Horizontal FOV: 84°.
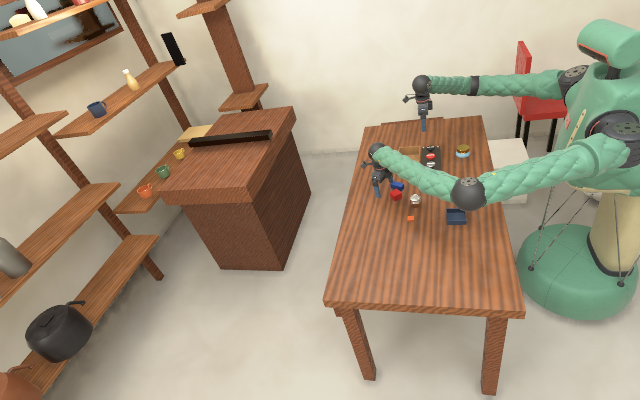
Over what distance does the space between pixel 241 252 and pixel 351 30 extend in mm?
1900

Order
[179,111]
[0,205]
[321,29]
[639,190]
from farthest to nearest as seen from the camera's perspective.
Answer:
[179,111] → [321,29] → [0,205] → [639,190]

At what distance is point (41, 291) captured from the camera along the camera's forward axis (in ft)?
7.345

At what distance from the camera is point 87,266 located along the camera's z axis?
8.318 feet

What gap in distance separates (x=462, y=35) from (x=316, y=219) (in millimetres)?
1775

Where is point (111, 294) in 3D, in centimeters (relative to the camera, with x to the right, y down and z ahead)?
(-119.9, 54.3, 206.3)

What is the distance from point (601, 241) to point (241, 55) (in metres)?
2.610

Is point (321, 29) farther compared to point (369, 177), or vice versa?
point (321, 29)

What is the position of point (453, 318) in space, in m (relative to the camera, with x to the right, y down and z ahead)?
(0.743, 0.660, 1.998)

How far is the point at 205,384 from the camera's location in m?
2.046

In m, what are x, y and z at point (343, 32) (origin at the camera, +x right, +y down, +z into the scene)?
(0.186, -1.325, 2.839)

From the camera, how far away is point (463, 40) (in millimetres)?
2691

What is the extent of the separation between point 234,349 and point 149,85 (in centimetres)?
177.8

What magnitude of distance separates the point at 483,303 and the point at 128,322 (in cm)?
237.8

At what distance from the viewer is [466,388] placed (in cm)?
171.7

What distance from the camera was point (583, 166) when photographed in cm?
115.5

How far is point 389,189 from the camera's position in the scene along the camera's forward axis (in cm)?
180.1

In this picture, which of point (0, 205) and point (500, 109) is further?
point (500, 109)

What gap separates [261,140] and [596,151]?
5.750 feet

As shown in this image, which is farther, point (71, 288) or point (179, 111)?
point (179, 111)

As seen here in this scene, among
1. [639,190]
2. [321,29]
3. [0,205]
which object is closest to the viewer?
[639,190]

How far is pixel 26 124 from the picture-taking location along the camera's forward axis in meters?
1.802

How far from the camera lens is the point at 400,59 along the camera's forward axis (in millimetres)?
2880
